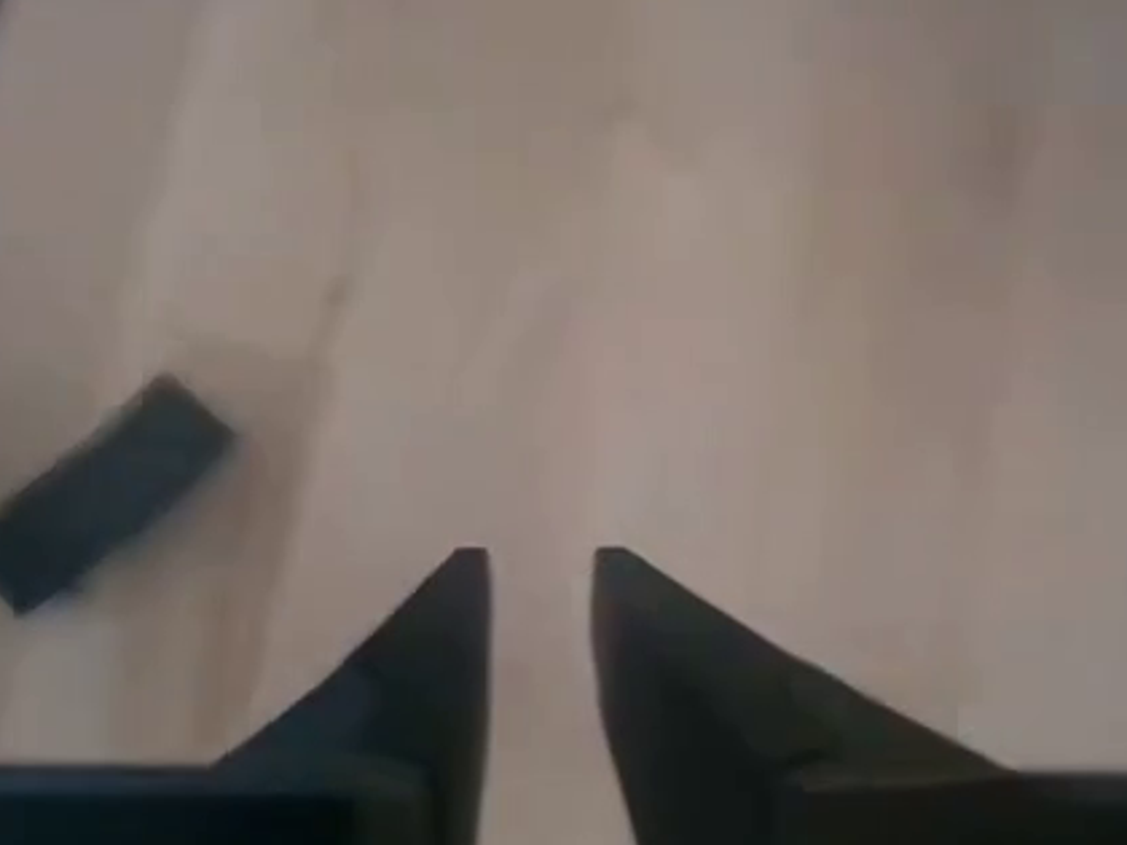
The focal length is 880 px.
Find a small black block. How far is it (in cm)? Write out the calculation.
Position in the image: (87, 508)
Endpoints: (65, 456), (132, 537)
Span in pixels = sqrt((132 - 65)**2 + (537 - 456)**2) = 105 px
True span ~ 2.0 cm
Distance from the camera = focal length * true span / span in pixels = 880 * 2.0 / 105 = 16.8 cm
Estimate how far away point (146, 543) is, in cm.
18.0
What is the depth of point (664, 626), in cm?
8.3
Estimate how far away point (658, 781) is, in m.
0.08
